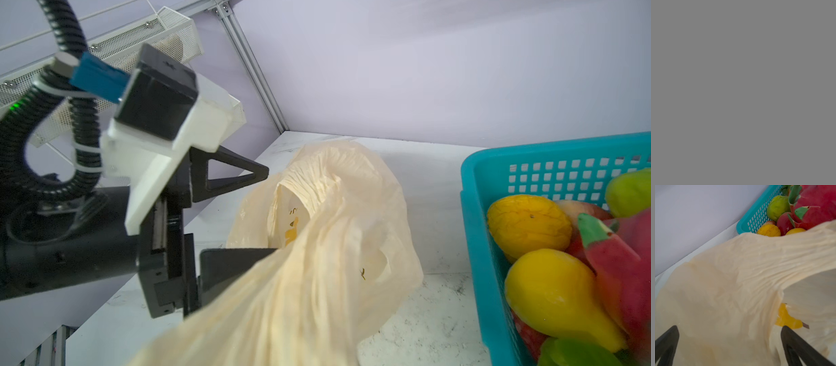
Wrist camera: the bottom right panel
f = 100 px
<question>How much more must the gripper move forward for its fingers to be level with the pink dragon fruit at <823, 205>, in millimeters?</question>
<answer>140 millimeters from the fingertips.</answer>
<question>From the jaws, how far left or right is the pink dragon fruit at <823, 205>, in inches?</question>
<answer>Close to 6.3 inches to the right.</answer>
